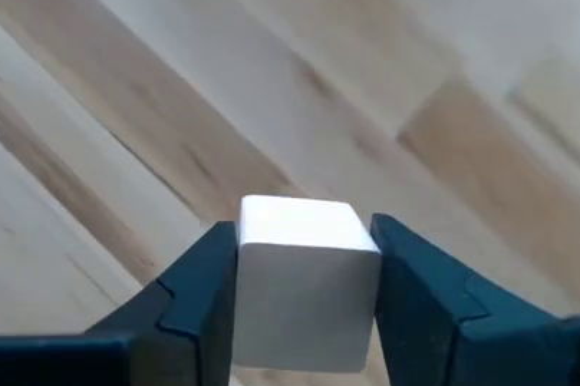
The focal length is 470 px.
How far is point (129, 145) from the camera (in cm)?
22.7
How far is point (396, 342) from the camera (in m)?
0.08
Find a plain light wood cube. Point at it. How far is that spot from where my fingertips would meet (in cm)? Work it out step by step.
Where the fingertips would meet: at (299, 239), depth ~ 10.9 cm
Plain light wood cube: at (305, 276), depth ~ 9.5 cm
Ahead = object depth - fingertip depth = 9.5 - 10.9 = -1.4 cm
Right of the fingertips ~ 0.0 cm
Down from the fingertips ~ 0.5 cm
Straight-line distance = sqrt(ahead**2 + right**2 + down**2) = sqrt((-1.4)**2 + 0.0**2 + 0.5**2) = 1.5 cm
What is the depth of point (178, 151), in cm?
22.3
